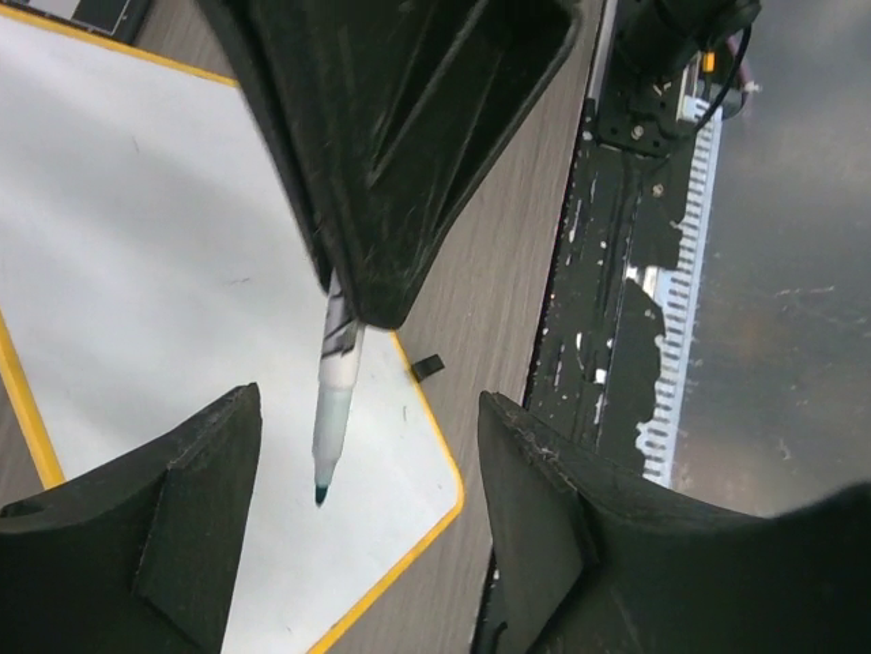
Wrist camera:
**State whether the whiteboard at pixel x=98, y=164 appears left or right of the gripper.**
left

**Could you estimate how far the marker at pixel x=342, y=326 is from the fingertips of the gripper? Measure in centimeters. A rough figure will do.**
2 cm

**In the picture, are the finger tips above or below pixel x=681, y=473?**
above

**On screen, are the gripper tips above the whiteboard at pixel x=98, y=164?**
no

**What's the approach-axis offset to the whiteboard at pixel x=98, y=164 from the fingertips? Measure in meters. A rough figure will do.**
0.17 m

